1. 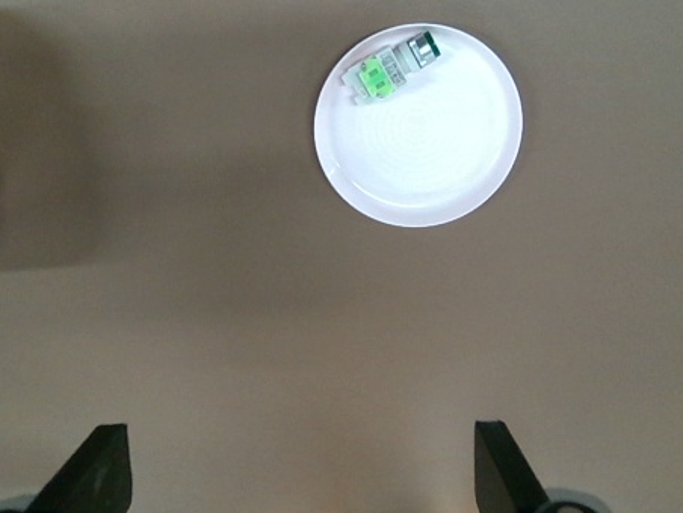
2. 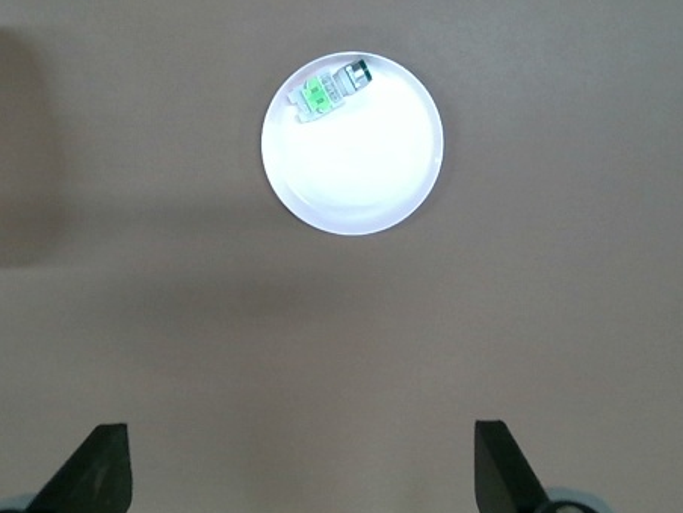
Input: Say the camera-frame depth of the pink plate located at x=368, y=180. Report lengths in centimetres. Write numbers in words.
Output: sixty-one centimetres
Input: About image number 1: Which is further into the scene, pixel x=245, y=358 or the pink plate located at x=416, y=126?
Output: pixel x=245, y=358
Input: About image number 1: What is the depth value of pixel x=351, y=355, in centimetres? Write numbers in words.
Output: sixty-five centimetres
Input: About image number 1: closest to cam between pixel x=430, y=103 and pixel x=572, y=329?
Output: pixel x=430, y=103
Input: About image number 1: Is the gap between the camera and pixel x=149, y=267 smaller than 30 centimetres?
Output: nope
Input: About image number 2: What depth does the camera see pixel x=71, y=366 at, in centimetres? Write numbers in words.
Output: sixty-eight centimetres
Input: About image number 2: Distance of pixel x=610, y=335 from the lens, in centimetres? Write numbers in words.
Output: sixty-four centimetres
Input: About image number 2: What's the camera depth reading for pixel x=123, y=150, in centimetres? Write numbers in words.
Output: sixty-two centimetres
